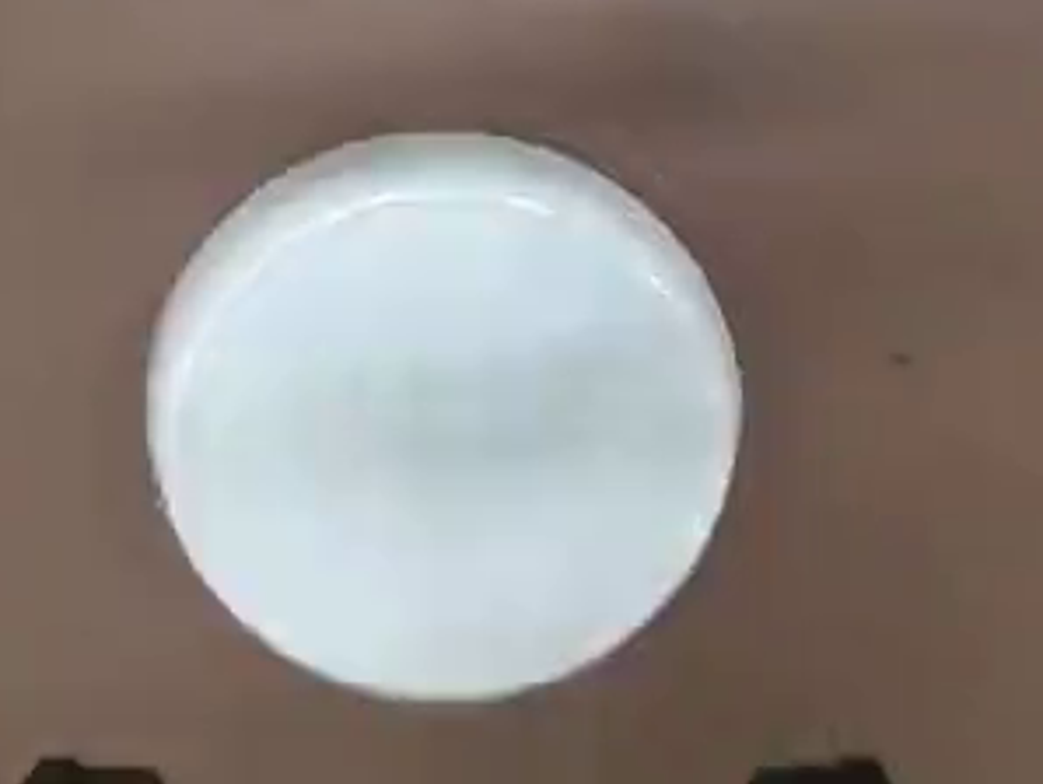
Please work out how wide the white plate located at (449, 383) is. (Unit: mm)
Answer: 168 mm
